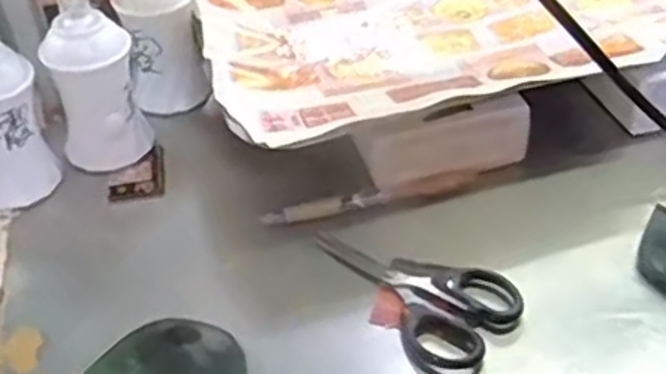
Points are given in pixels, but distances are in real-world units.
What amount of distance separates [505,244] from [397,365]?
11.2 cm

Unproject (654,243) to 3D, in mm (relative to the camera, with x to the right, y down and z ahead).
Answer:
(193, 34, 503)

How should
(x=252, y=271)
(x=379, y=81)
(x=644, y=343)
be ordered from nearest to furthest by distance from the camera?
(x=644, y=343)
(x=252, y=271)
(x=379, y=81)

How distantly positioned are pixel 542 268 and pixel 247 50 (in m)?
0.250

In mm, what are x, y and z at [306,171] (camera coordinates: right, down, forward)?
(-18, -11, 578)

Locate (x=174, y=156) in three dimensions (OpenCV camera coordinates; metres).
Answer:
(-0.110, -0.022, 0.602)

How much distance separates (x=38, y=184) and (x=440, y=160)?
26.4cm

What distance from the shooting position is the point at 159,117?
636mm

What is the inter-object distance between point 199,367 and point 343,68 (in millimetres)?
232

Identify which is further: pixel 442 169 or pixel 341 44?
pixel 341 44

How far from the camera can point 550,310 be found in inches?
18.77

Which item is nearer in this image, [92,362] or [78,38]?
[92,362]

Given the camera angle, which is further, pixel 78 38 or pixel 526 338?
pixel 78 38

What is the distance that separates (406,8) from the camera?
63.7cm

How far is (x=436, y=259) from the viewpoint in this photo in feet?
1.672

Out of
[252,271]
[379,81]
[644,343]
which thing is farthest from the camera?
[379,81]

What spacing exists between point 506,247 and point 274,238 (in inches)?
5.62

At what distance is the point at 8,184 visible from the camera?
0.564 metres

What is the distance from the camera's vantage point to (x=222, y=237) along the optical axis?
1.747 feet

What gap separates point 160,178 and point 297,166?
93 mm

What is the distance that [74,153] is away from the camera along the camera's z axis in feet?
1.944

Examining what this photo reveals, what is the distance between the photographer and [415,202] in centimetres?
55.3

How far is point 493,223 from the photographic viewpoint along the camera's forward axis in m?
0.529
